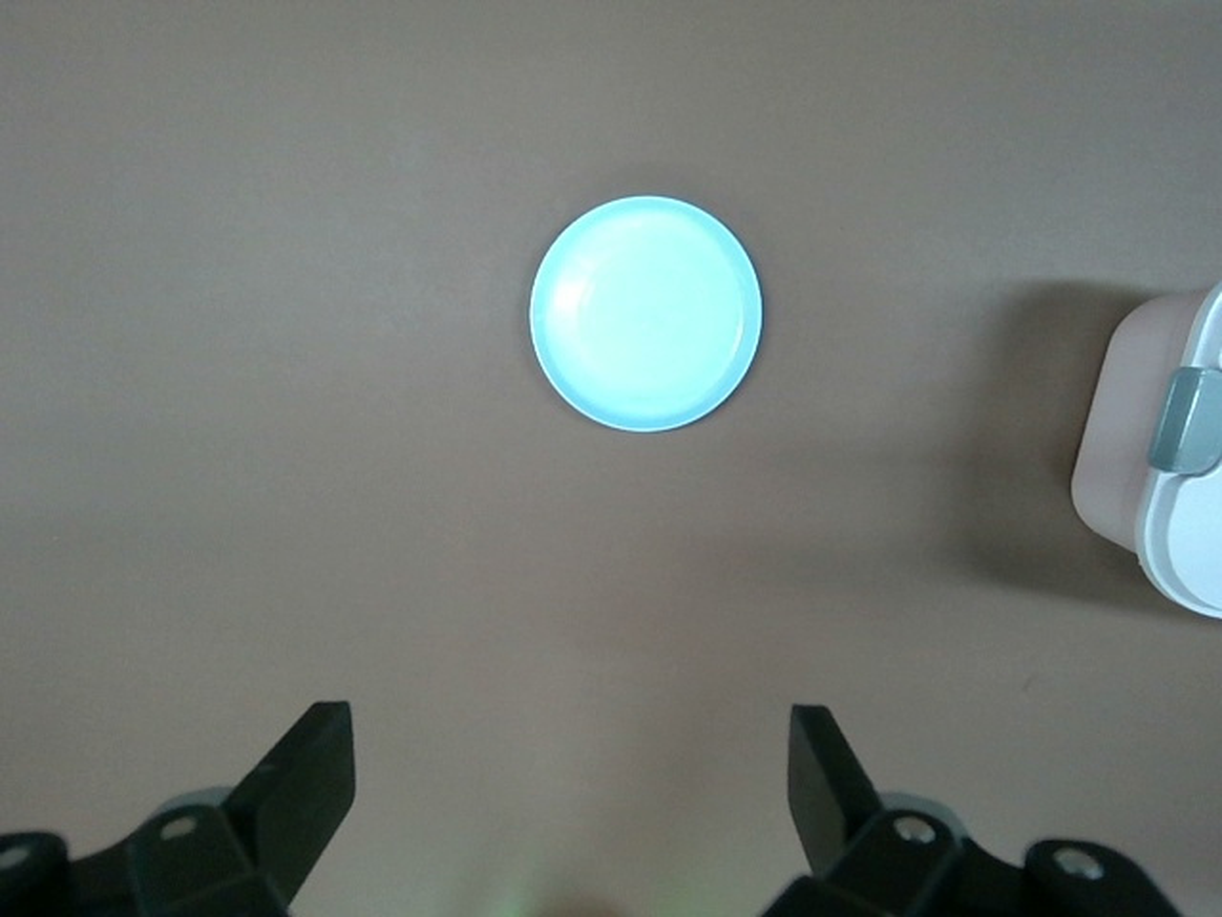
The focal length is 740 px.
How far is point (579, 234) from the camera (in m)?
0.593
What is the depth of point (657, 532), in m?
0.638
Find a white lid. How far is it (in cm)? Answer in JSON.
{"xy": [1180, 507], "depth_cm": 45.9}
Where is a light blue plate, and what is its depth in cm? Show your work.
Position in the image: (646, 314)
Opposite edges: (646, 197), (646, 430)
Size in pixels = 430 − 197 = 233 px
Real size ≈ 18.5 cm
Distance from the camera = focal length × real size / size in pixels = 740 × 18.5 / 233 = 58.8 cm
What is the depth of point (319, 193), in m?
0.610
